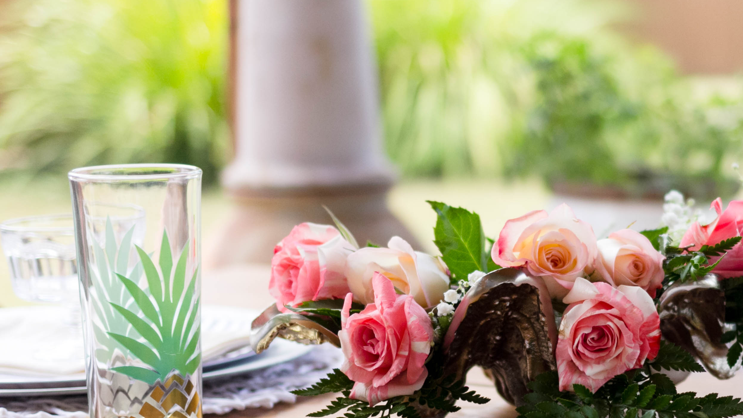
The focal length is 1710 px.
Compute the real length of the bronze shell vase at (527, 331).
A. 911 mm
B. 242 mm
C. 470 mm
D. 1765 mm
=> B. 242 mm
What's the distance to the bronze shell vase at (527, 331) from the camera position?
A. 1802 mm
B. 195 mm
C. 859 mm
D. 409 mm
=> C. 859 mm
